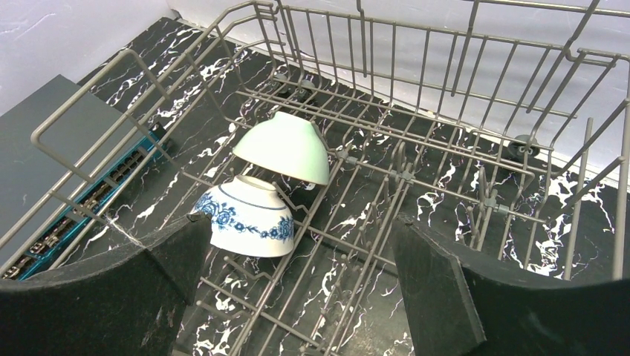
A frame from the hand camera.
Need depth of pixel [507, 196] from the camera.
16in
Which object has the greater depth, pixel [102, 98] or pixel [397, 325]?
pixel [102, 98]
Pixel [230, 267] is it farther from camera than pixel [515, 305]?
yep
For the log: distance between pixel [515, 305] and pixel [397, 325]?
13in
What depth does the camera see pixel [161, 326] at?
4in
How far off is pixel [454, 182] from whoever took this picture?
17in
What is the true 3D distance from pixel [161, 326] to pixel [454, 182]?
16in
